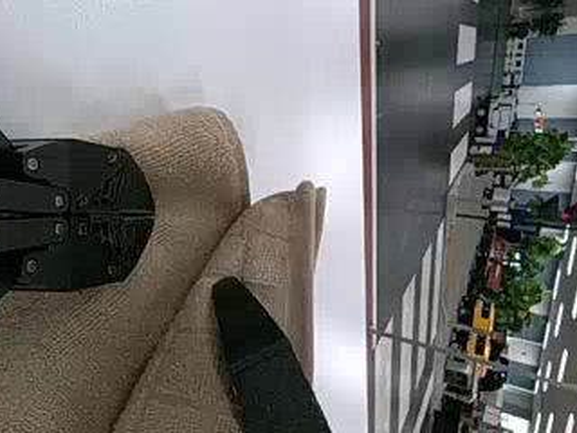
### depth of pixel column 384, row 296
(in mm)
About 3687 millimetres.

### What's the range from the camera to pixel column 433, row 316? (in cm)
About 606 centimetres.

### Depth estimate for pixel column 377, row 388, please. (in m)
About 3.82 metres.

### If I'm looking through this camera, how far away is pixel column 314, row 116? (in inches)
About 14 inches.

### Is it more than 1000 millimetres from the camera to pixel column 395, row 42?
Yes.

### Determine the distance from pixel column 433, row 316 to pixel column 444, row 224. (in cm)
About 144 centimetres.

